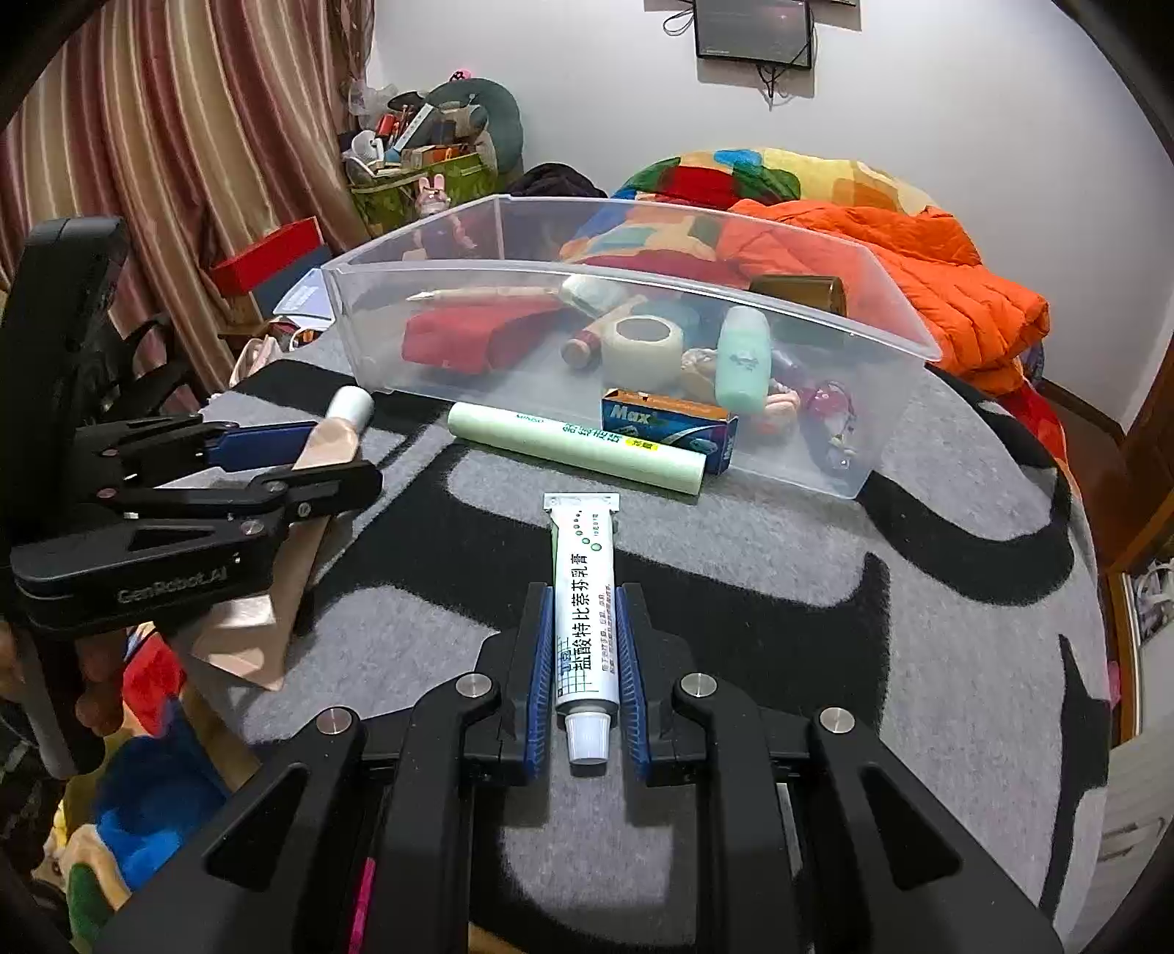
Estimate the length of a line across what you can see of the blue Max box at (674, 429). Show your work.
Actual span ≈ 5.0 cm
Opposite edges: (602, 412), (733, 444)
Apparent span = √((733 − 602)² + (444 − 412)²) = 135 px
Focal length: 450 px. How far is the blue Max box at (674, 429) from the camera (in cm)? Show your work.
Depth = focal length × actual span ÷ apparent span = 450 × 5.0 ÷ 135 = 16.7 cm
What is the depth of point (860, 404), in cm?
13.1
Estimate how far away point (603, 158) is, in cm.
145.0
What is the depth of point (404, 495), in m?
0.17
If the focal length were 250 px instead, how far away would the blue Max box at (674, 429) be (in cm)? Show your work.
Depth = focal length × actual span ÷ apparent span = 250 × 5.0 ÷ 135 = 9.3 cm
